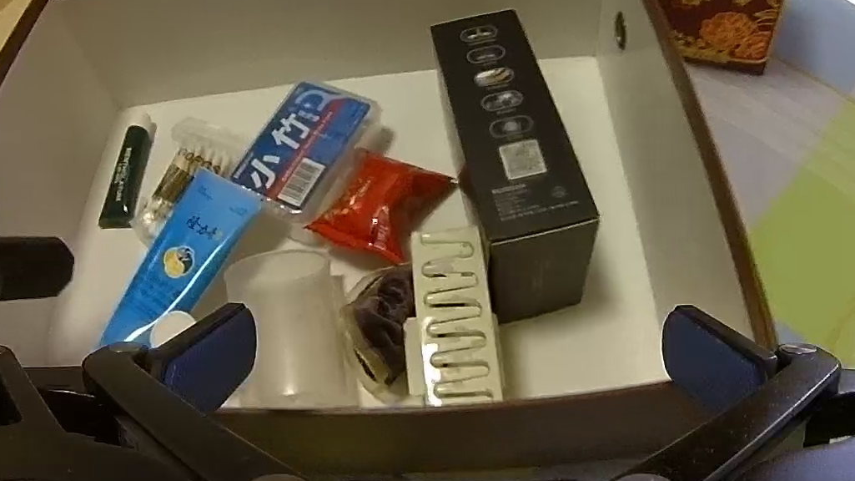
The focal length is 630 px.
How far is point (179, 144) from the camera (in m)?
0.343
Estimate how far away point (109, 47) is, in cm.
35.8
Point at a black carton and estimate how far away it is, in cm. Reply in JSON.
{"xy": [533, 206], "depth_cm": 23.6}
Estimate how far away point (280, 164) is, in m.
0.320
